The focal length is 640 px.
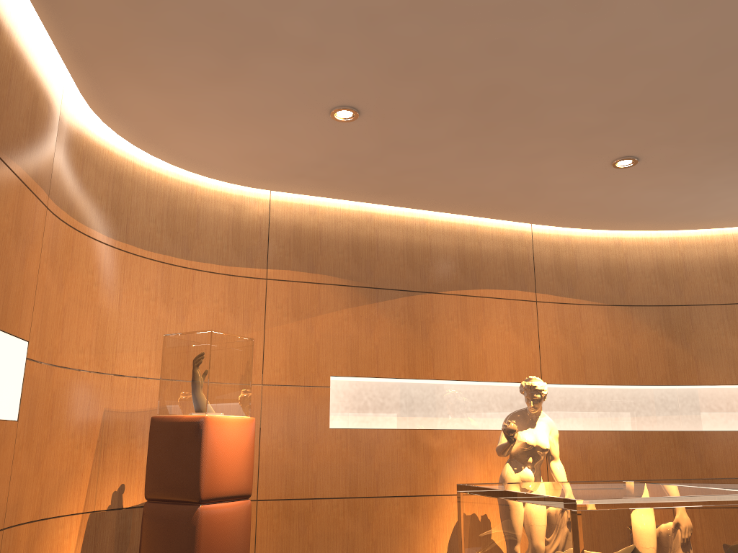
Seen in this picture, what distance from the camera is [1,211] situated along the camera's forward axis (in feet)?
9.67

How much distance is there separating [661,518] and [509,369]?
162 inches

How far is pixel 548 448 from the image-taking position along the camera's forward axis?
187 inches

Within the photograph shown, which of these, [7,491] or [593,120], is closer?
[7,491]

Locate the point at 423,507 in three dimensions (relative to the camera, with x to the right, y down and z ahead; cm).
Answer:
(43, 183, 505)

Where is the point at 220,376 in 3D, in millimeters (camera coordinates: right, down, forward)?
(-894, 604, 3841)

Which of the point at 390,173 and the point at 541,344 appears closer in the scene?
the point at 390,173

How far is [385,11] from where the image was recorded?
3.00 metres

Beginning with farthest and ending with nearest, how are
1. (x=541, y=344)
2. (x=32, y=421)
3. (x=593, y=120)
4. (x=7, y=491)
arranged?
(x=541, y=344) > (x=593, y=120) > (x=32, y=421) > (x=7, y=491)

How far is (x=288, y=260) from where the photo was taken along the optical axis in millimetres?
5169

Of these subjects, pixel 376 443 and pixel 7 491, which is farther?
pixel 376 443

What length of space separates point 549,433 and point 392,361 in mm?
1340

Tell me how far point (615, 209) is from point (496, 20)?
9.80 feet

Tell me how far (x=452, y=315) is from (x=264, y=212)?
5.99 feet

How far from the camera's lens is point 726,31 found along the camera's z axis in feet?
10.3

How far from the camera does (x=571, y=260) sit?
6.07 m

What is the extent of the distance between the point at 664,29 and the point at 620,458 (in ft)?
12.7

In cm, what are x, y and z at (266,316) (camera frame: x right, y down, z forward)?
(-80, 31, 500)

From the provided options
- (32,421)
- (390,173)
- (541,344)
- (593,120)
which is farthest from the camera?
(541,344)

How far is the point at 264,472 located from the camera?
15.5 ft

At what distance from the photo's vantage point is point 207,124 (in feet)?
13.4

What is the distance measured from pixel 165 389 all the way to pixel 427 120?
2326mm

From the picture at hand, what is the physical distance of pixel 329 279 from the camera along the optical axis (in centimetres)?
525
